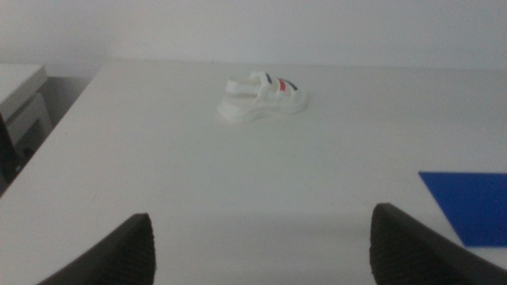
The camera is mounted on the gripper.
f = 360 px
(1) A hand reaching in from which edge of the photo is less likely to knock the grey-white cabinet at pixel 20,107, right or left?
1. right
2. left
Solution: 1
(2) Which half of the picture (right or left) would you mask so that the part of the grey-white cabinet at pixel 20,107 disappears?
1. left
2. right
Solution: 1
